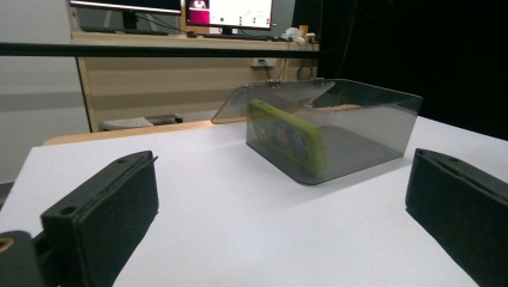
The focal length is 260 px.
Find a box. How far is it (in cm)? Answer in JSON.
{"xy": [331, 126], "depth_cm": 30.2}
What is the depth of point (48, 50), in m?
0.885
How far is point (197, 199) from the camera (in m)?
0.289
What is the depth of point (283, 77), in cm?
179.3
